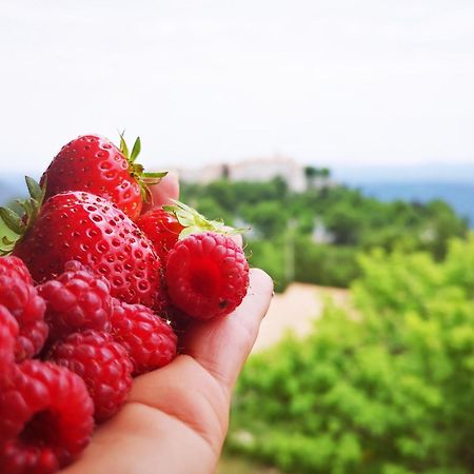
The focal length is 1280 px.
What is the longest dimension of the raspberry at (97, 368)?
2.0 cm end to end.
Please estimate the real-world length of the red strawberry at (91, 244), taking its longest visible dimension.
It's 4.5 cm long.
In this picture, how far from the camera is the strawberry at (100, 172)?
Estimated at 37.8 cm.
the depth at the raspberry at (97, 368)?
30.3 cm.
Tell me how far into the scene the red strawberry at (91, 244) sits, measured from the camera.
Its depth is about 34.2 cm.
